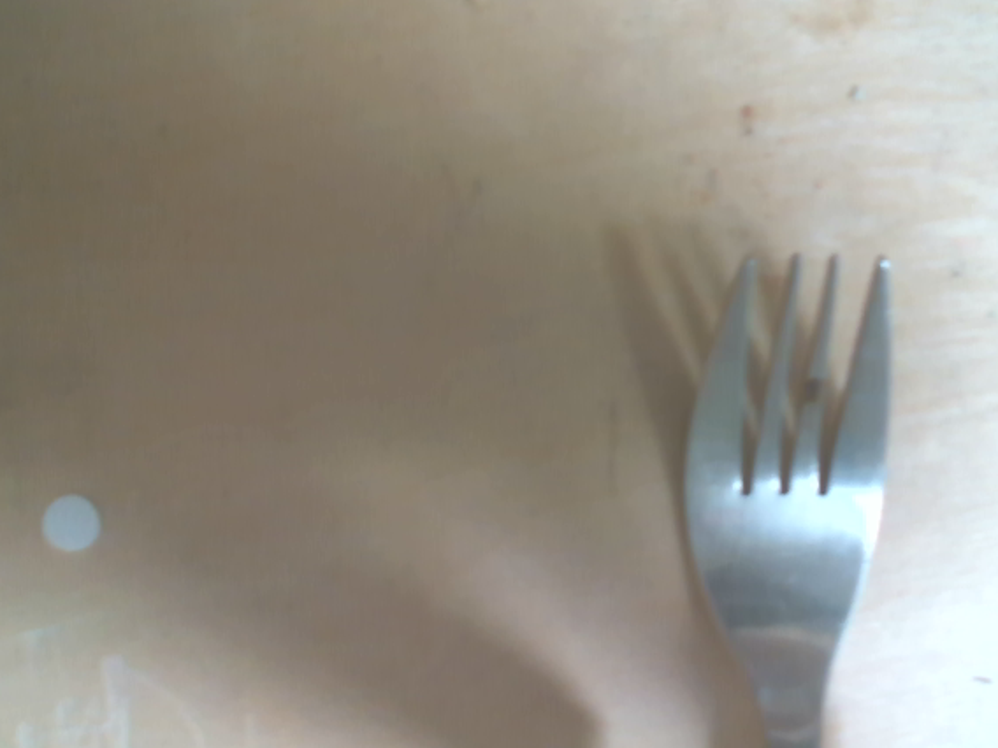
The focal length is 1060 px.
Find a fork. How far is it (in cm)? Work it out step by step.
Location: (782, 520)
Edge pixels: (686, 494), (881, 507)
Apparent size = √((881 − 686)² + (507 − 494)²) = 195 px
Actual size ≈ 2.7 cm
Depth = focal length × actual size ÷ apparent size = 1060 × 2.7 ÷ 195 = 14.7 cm
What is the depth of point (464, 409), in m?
0.154
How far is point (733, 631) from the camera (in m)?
0.153
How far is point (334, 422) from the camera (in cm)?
15.4
